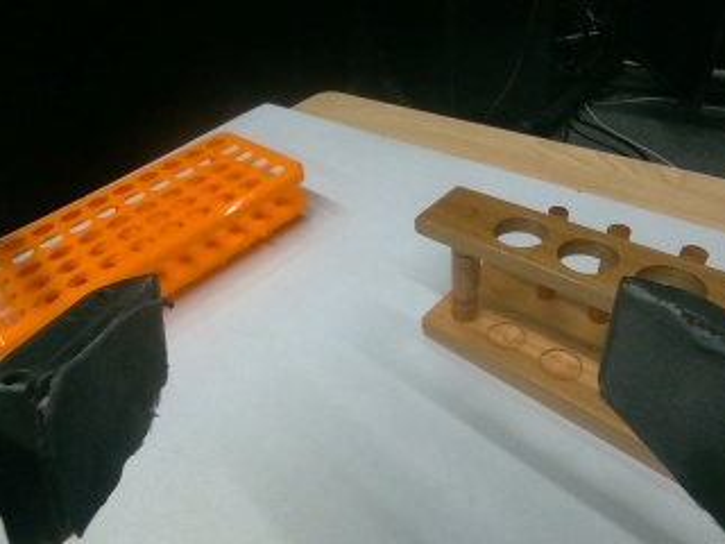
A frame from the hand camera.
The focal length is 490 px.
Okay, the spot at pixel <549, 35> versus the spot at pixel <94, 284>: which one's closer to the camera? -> the spot at pixel <94, 284>
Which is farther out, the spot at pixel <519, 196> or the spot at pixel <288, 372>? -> the spot at pixel <519, 196>
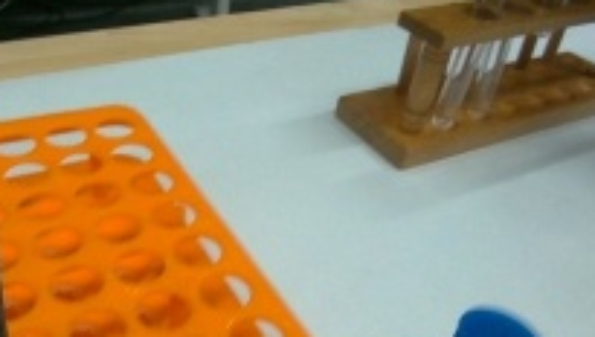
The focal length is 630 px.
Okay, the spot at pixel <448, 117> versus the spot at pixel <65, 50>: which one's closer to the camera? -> the spot at pixel <448, 117>
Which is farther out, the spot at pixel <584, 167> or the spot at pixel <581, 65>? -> the spot at pixel <581, 65>
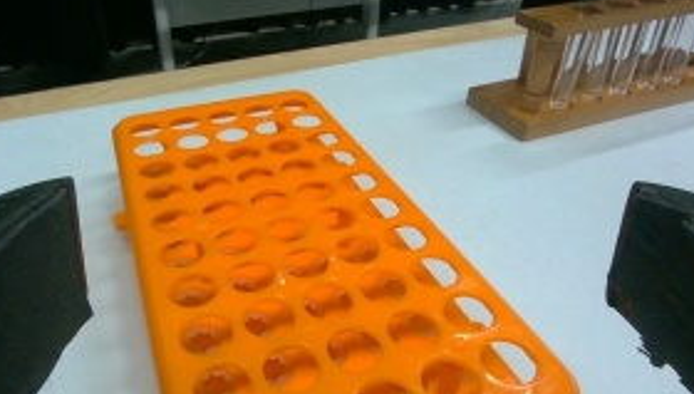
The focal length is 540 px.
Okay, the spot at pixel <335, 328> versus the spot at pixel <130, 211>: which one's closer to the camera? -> the spot at pixel <335, 328>
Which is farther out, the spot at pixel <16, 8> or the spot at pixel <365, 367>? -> the spot at pixel <16, 8>
